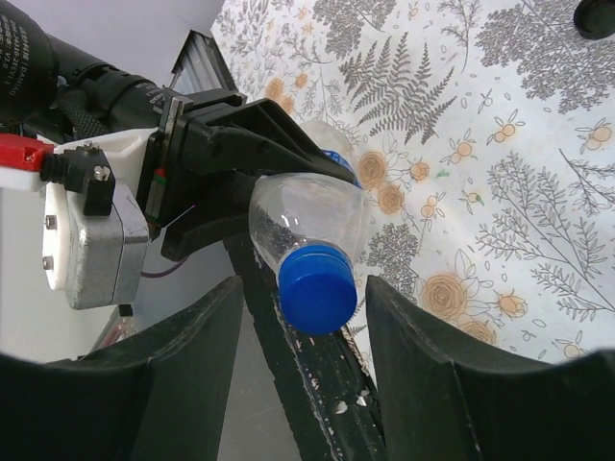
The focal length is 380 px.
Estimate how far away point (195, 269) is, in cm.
63.9
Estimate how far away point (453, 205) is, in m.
0.32
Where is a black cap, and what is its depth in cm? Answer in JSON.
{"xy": [588, 21], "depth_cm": 26.1}
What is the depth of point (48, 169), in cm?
12.2
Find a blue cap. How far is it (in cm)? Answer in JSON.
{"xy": [314, 279], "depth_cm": 13.6}
